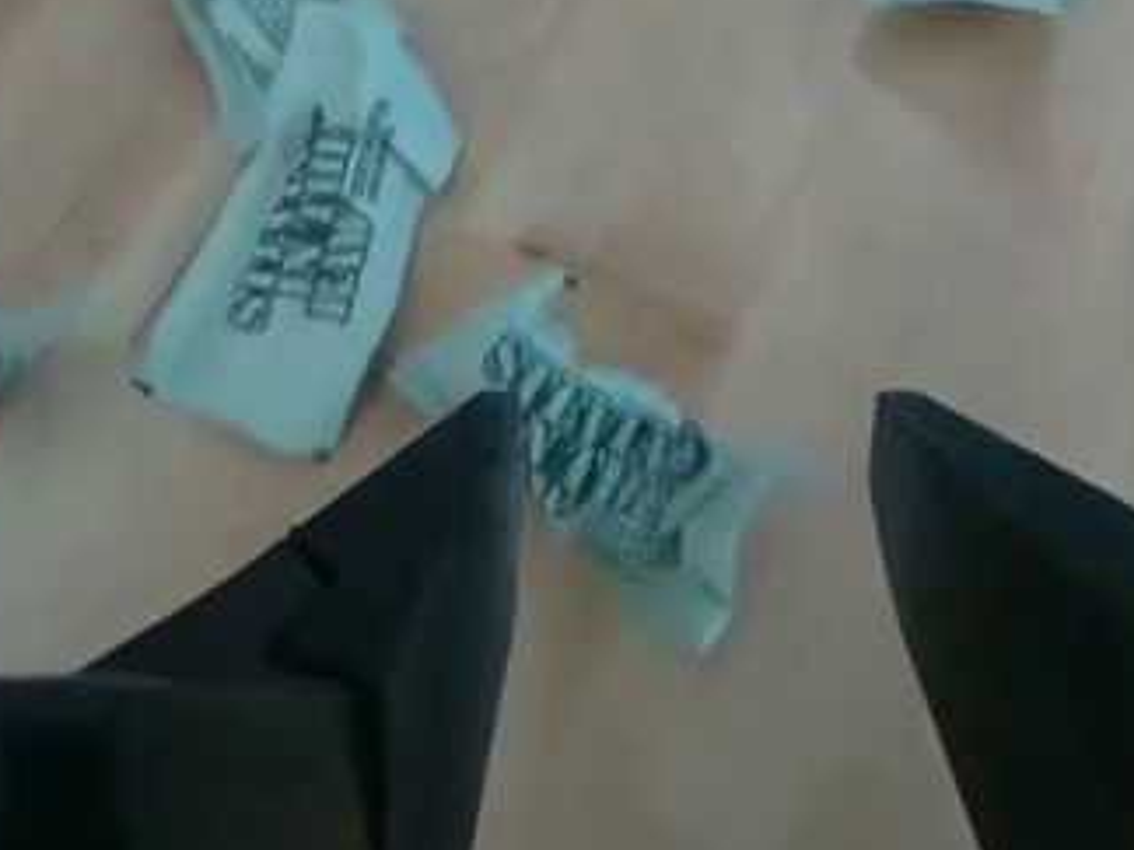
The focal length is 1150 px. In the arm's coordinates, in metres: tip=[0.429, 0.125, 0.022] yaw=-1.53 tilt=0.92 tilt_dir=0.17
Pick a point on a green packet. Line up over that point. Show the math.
Green packet: pixel (603, 449)
Spot straight below the gripper: (739, 516)
Error right in the picture ≈ -0.016 m
Error up in the picture ≈ 0.010 m
Picture right, in the arm's axes = (cos(yaw), sin(yaw)) = (cos(-1.53), sin(-1.53)) = (0.041, -0.999)
Picture up, in the arm's axes = (-sin(yaw), cos(yaw)) = (0.999, 0.041)
Move = error right * picture right + error up * picture up = -0.016 * (0.041, -0.999) + 0.010 * (0.999, 0.041) = (0.009, 0.016) m
Target = tip + move = (0.429, 0.125) + (0.009, 0.016) = (0.438, 0.141) m
Distance to move = sqrt(0.009^2 + 0.016^2) = 0.018 m
Lined up before the move (within 0.02 m)? 0.018 < 0.02, so yes
